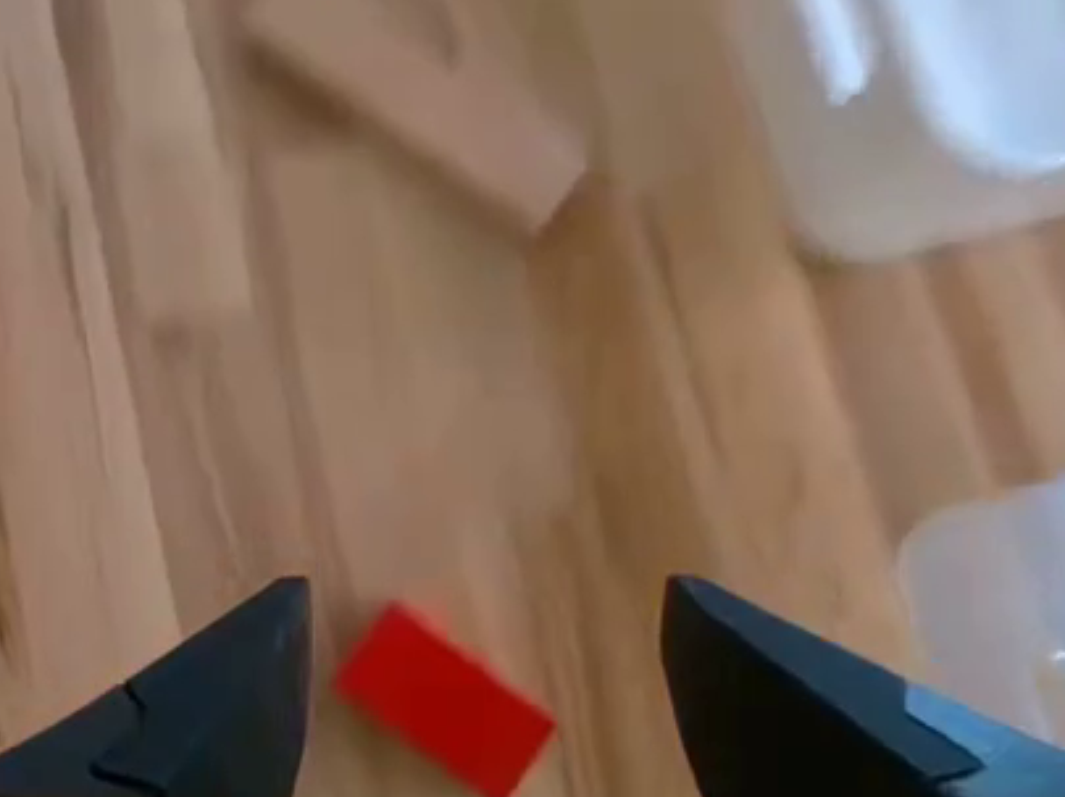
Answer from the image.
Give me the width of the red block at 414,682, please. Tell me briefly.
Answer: 0.029 meters or so.
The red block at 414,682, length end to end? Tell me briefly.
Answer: Looks like 0.059 meters.
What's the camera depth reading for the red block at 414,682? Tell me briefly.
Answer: Somewhere near 0.246 meters.
